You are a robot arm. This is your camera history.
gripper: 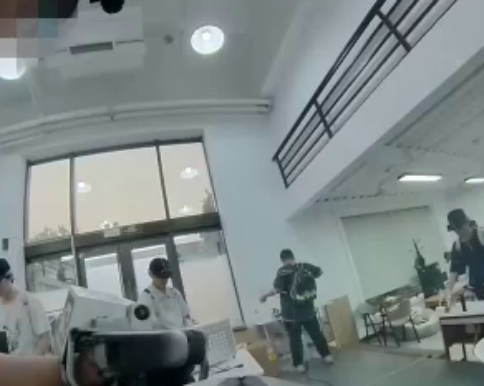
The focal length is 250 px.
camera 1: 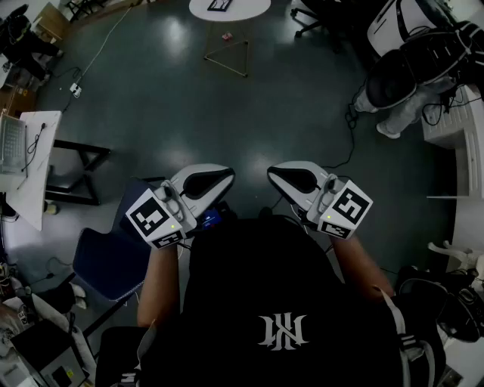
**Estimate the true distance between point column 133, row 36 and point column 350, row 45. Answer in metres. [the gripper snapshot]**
3.17

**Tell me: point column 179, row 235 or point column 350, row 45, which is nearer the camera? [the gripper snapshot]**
point column 350, row 45

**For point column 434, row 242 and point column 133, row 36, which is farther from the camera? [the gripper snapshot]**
point column 434, row 242

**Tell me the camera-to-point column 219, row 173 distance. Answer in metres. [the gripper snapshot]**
4.79

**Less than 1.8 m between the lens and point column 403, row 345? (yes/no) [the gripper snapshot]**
No.

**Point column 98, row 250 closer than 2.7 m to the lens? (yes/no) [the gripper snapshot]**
No.

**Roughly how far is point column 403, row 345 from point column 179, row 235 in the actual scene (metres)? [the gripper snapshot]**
4.09

